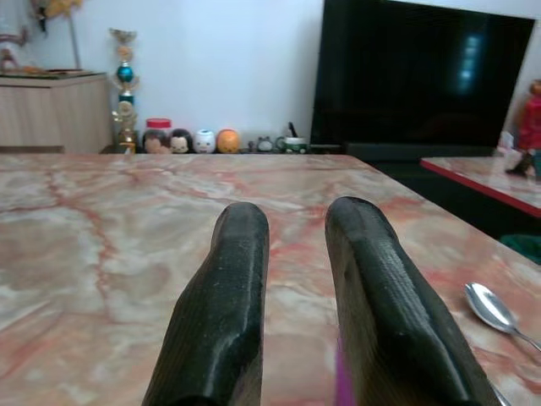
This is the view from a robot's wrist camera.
How far from the camera would you say the surface at x=449, y=224 is? Answer: Estimated at 22.4 inches.
depth from camera for the surface at x=14, y=220 Answer: It's roughly 19.6 inches from the lens.
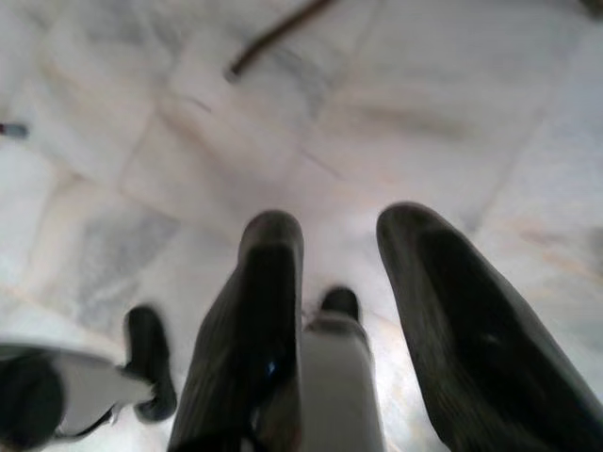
How far from the camera would you say the surface at x=46, y=57 is? Answer: Estimated at 33.0 inches.
depth from camera for the surface at x=112, y=314 Answer: It's roughly 27.1 inches from the lens.
